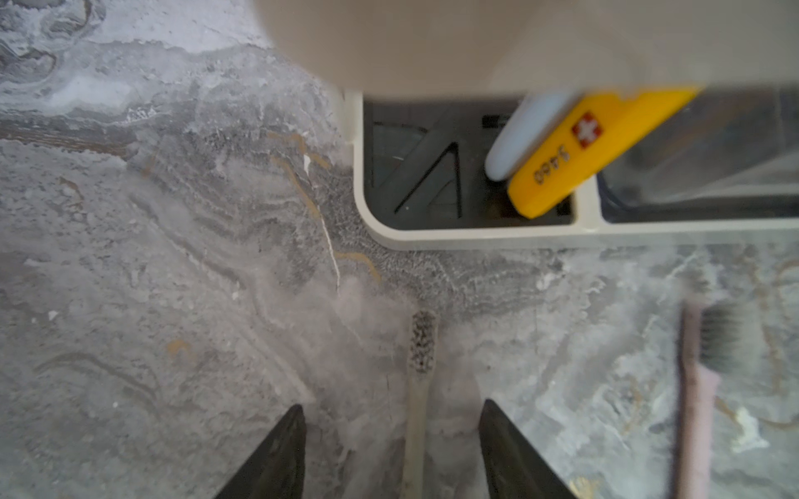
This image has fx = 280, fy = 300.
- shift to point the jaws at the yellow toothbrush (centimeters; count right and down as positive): 4.3, -8.5
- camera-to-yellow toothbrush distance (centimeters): 5.5
